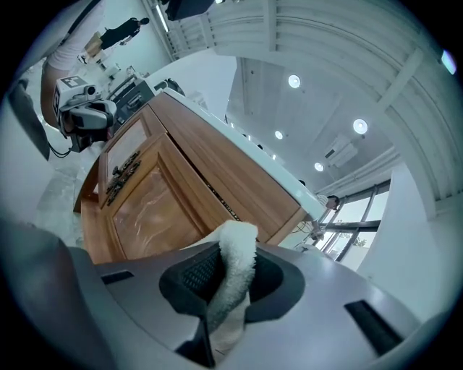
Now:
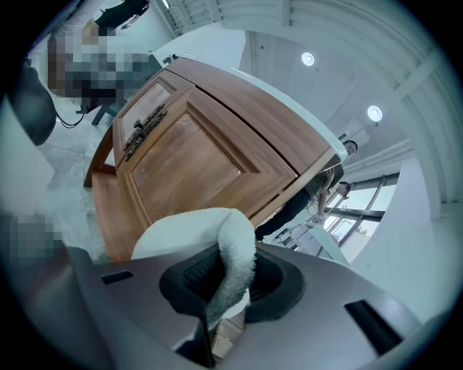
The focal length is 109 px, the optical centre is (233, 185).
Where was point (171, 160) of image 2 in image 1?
[143, 216]
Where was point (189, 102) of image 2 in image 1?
[159, 154]
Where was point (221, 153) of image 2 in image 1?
[185, 217]
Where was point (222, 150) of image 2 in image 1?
[186, 214]
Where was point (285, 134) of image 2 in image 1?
[247, 197]
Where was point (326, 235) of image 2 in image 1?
[322, 254]
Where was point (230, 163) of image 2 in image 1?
[192, 228]
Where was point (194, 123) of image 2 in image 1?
[162, 179]
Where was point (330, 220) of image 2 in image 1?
[326, 236]
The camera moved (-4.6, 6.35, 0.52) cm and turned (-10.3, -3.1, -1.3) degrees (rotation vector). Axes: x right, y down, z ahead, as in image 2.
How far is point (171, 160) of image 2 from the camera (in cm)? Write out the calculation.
Match in image 1: (143, 216)
Lens distortion: too large to triangulate
Estimated depth: about 16.9 cm
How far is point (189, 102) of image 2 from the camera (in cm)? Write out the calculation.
Match in image 1: (159, 154)
Lens distortion: too large to triangulate
Estimated depth: about 17.3 cm
